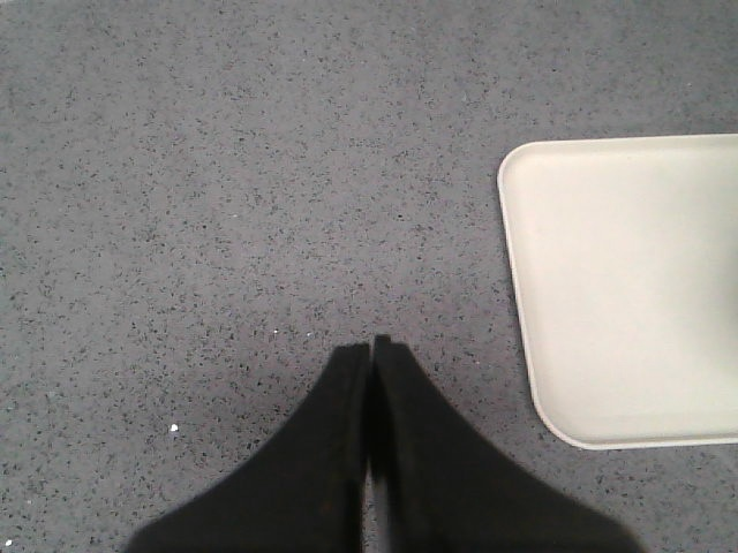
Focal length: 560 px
(1) Find the depth of the spot at <165, 234>. I need it in cm.
Solution: 41.3
(2) What depth does the camera see the spot at <271, 211> at? I need it in cm.
Solution: 42.2
(3) Find the distance between the spot at <271, 211> and the spot at <283, 164>. I need it in cm.
Solution: 4.2
(4) I need to know: is the spot at <83, 297> over 20 cm from the camera?
Solution: yes
(5) So how far away from us is the spot at <283, 164> in this picture? I need it in cm.
Solution: 43.9
